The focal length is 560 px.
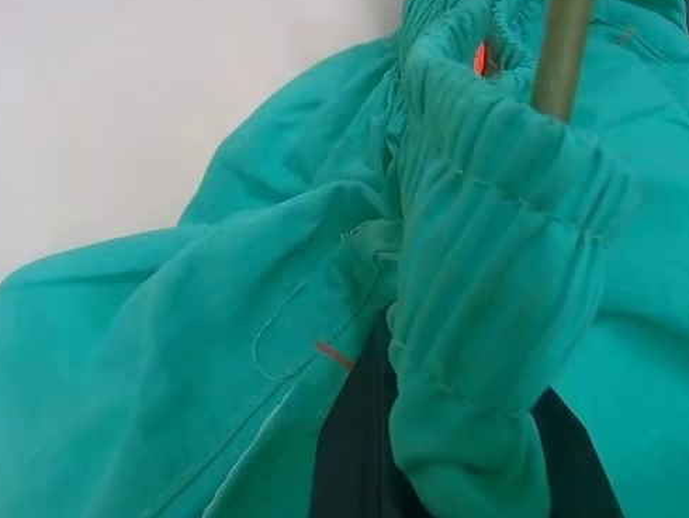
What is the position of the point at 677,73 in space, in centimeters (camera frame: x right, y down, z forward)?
(9.3, -5.2, 14.9)

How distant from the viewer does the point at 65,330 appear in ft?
0.41

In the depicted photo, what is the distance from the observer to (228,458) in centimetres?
9.7

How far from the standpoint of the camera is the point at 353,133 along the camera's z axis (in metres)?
0.13

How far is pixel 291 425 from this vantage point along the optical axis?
95mm

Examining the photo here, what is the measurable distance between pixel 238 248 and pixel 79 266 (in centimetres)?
4.6

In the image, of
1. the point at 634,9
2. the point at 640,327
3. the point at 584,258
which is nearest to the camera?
the point at 584,258

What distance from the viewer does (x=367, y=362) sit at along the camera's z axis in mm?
69

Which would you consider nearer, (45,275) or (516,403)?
(516,403)

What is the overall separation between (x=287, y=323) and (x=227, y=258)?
0.056 feet

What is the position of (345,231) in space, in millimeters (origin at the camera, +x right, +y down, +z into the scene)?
(0, -5, 111)

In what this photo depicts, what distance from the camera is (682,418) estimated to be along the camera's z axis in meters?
0.10

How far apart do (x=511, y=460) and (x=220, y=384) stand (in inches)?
2.41

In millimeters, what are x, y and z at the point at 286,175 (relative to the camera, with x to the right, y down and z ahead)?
(-14, -20, 135)

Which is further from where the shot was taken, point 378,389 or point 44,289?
point 44,289

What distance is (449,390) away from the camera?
61mm

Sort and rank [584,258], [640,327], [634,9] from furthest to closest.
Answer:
[634,9]
[640,327]
[584,258]

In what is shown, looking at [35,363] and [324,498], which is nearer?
[324,498]

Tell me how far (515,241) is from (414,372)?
1.9 centimetres

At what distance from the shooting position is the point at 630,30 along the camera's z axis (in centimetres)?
15.2

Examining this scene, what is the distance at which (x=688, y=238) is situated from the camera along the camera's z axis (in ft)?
0.37

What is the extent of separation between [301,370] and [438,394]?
45 mm

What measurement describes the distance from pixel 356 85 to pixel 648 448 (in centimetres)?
10.7
